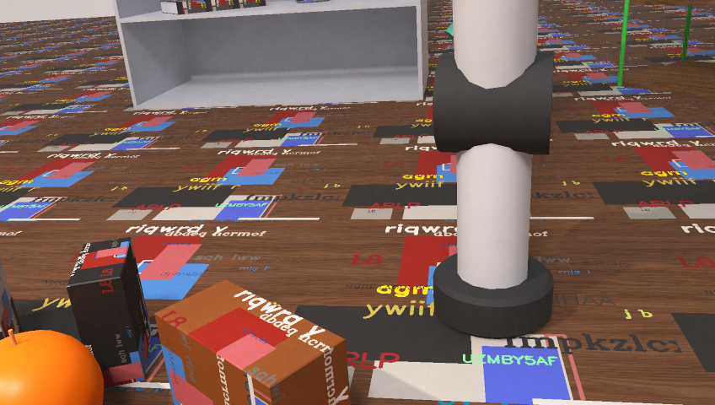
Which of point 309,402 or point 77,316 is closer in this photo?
point 309,402

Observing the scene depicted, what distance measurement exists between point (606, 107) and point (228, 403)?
3.191 ft

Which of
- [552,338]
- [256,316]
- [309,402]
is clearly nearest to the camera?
[309,402]

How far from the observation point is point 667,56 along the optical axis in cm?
157.2

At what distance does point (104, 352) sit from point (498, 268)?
29.7 cm

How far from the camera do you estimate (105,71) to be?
1981mm

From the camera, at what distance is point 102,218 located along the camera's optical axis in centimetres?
76.8

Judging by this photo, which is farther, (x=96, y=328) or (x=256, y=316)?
(x=96, y=328)

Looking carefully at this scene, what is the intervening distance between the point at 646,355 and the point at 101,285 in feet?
1.28

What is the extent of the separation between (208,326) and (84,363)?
0.08m

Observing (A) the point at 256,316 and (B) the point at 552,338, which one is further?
(B) the point at 552,338

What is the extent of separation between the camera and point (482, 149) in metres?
0.44

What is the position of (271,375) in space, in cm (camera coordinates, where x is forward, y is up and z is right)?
(32.8, -9.2, -4.6)

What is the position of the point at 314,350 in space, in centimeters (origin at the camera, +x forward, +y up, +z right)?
(34.6, -8.3, -2.4)

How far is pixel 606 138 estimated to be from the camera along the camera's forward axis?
0.94 meters

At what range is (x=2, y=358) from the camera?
360 millimetres

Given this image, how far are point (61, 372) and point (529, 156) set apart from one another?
34.1 cm

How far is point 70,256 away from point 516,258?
479mm

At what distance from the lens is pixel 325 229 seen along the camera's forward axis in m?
0.69

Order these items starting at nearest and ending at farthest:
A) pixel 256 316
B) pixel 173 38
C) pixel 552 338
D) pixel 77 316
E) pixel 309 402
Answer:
pixel 309 402
pixel 256 316
pixel 77 316
pixel 552 338
pixel 173 38

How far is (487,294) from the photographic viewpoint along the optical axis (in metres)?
0.47

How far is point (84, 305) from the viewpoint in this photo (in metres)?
0.42

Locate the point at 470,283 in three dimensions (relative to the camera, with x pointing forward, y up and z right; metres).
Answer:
(0.487, -0.064, 0.089)
